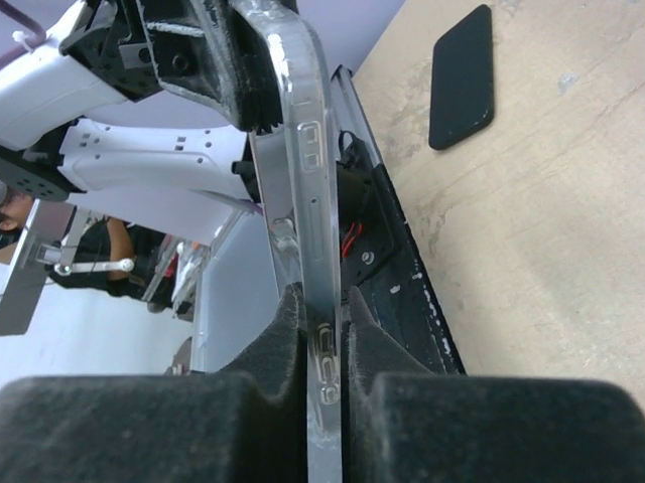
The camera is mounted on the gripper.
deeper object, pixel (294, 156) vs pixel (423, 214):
pixel (423, 214)
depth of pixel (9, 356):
262 centimetres
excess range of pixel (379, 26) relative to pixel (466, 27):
20 centimetres
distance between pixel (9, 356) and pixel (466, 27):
311 centimetres
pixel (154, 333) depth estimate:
317 centimetres
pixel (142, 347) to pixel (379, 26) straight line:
298 centimetres
